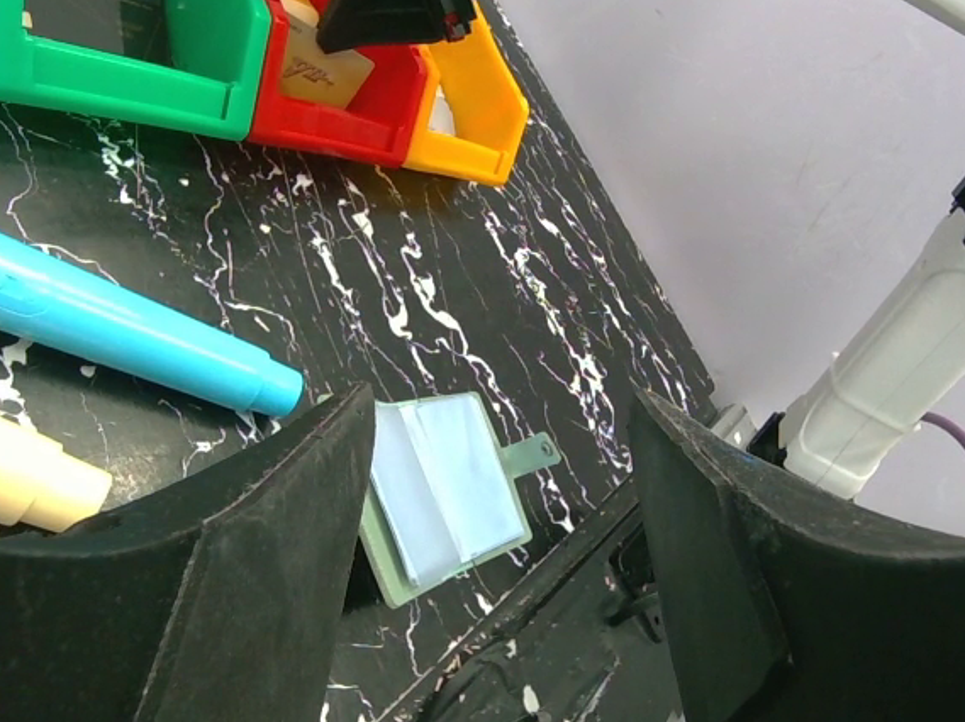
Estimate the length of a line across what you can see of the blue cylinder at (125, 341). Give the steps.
Actual size: about 3.0 cm
Edge pixels: (115, 366), (144, 299)
Size in the image = sqrt((144 - 115)^2 + (366 - 299)^2) = 73 px
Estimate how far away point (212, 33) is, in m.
0.36
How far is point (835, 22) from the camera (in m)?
0.67
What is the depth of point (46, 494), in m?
0.23
